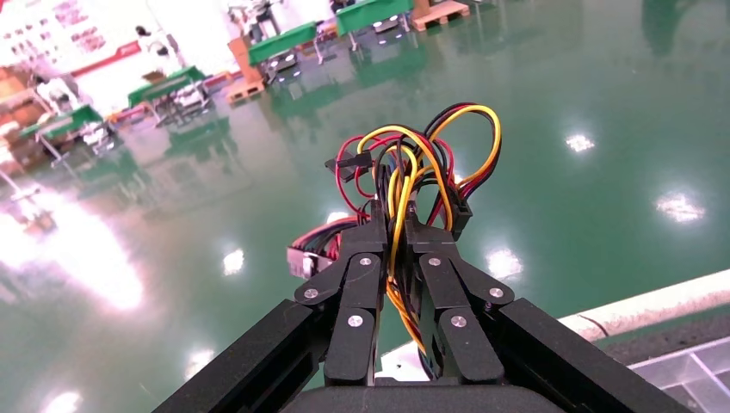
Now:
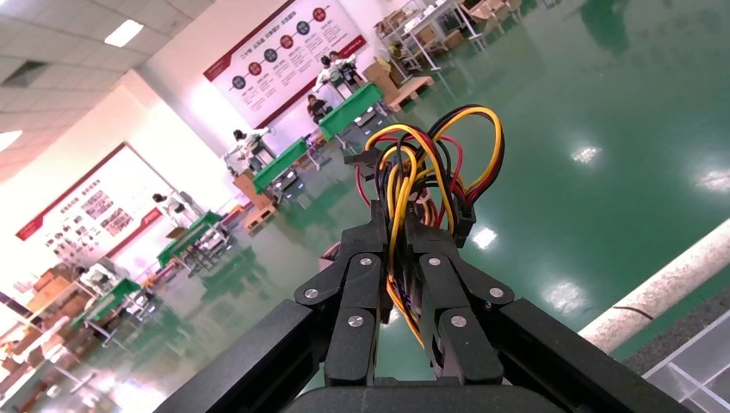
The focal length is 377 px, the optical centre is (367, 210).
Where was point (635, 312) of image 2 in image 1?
[597, 327]
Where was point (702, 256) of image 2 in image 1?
[677, 299]
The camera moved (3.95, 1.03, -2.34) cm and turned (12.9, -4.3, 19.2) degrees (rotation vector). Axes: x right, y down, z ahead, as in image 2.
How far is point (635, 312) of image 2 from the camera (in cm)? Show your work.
Match in image 1: (597, 327)
Lens distortion: small
Without the rotation = (597, 327) rotated by (-12.9, 4.3, -19.2) degrees = (703, 334)
Parallax in x = 703 - 635 = 68 px
Pixels from centre = 703 - 367 = 336 px
Depth = (focal length * move right - pixels from centre * move ahead) / parallax = (377 * 3.95 - 336 * (-2.34)) / 68 = (1489.15 - (-786.24)) / 68 = 2275.39 / 68 = 33.5 cm
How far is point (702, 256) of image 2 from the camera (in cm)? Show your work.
Match in image 1: (677, 299)
Lens distortion: small
Without the rotation = (677, 299) rotated by (-12.9, 4.3, -19.2) degrees = (774, 273)
Parallax in x = 774 - 702 = 72 px
Pixels from centre = 774 - 367 = 407 px
Depth = (focal length * move right - pixels from centre * move ahead) / parallax = (377 * 3.95 - 407 * (-2.34)) / 72 = (1489.15 - (-952.38)) / 72 = 2441.53 / 72 = 33.9 cm
